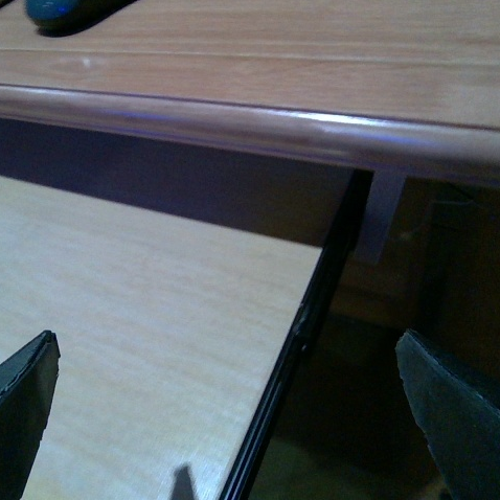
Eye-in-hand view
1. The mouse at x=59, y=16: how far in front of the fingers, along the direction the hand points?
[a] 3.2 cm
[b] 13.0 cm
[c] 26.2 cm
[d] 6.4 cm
[c] 26.2 cm
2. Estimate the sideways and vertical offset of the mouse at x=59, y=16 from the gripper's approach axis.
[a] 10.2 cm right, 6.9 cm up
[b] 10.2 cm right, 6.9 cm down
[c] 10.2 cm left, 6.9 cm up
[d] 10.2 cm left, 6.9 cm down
[c] 10.2 cm left, 6.9 cm up
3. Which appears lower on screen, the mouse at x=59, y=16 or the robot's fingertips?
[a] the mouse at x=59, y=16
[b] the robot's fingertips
[b] the robot's fingertips
